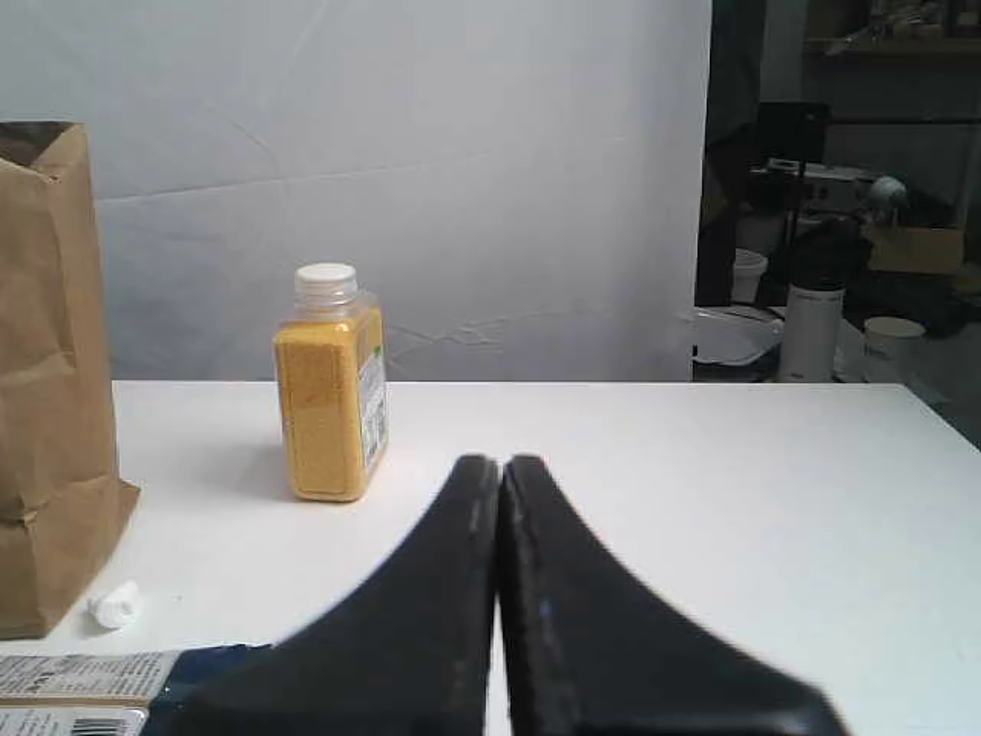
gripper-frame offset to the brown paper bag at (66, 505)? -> left by 234 millimetres, down by 163 millimetres and forward by 268 millimetres
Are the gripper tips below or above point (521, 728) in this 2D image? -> above
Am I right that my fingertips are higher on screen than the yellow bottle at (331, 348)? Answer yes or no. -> no
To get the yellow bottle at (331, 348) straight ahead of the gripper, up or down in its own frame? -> down
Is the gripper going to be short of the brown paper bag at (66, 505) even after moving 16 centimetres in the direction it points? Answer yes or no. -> yes
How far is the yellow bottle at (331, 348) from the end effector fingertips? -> 382 millimetres
